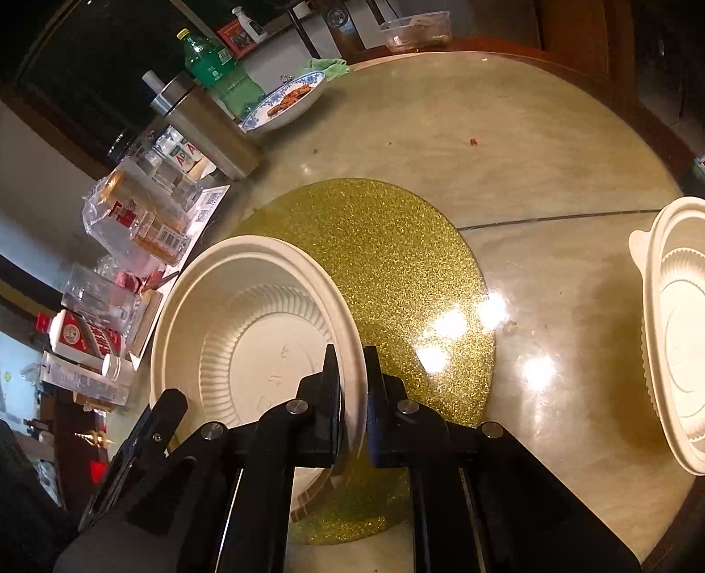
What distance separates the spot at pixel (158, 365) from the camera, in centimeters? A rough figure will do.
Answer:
Approximately 14 centimeters.
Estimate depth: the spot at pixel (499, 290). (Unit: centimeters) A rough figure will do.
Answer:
It's 17 centimeters away.
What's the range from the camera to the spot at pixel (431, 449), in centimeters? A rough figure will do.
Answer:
6 centimeters.
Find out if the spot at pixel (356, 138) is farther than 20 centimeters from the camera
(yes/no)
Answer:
yes
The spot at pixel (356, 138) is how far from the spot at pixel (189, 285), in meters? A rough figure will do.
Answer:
roughly 0.27 meters
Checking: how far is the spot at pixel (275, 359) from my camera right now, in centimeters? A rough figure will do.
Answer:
I'd estimate 16 centimeters.
